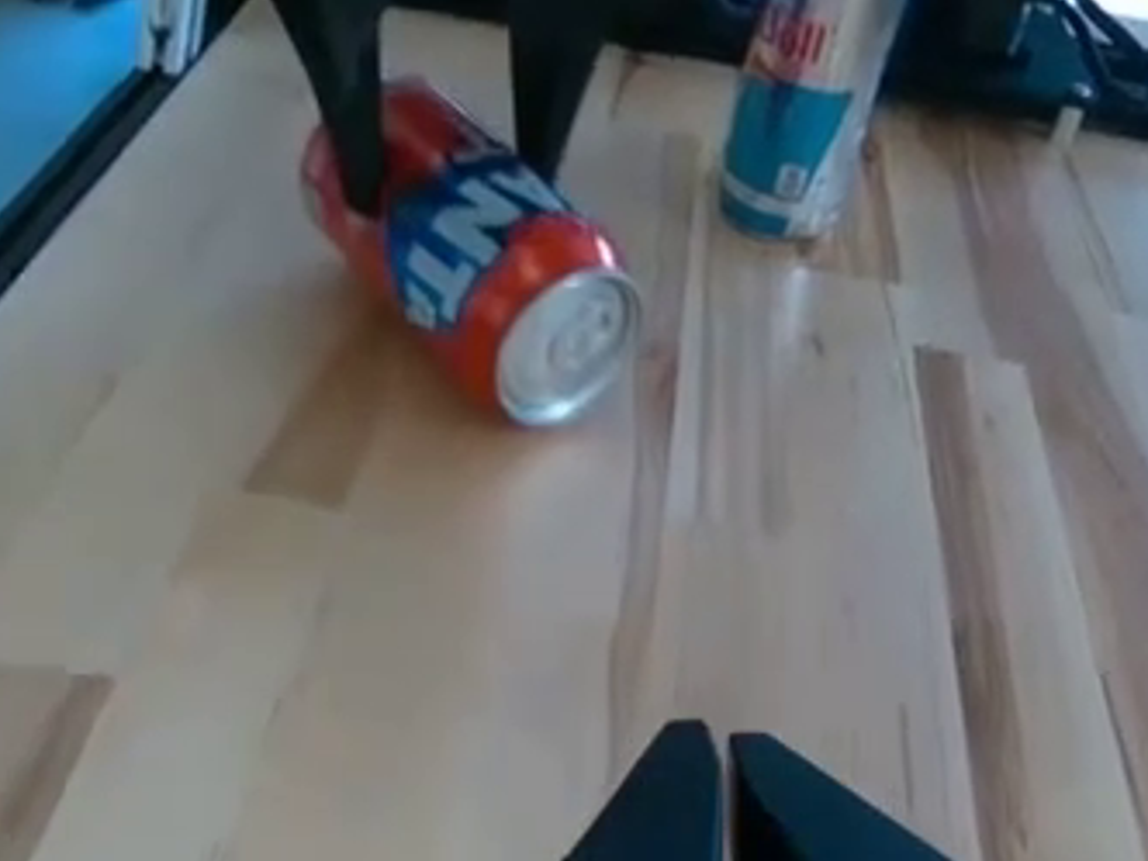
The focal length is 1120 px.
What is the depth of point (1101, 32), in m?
0.585
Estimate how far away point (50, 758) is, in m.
0.262
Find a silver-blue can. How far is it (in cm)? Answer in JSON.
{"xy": [807, 95], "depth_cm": 41.5}
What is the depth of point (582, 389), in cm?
36.7
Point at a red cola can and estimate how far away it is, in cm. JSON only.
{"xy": [499, 271], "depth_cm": 32.0}
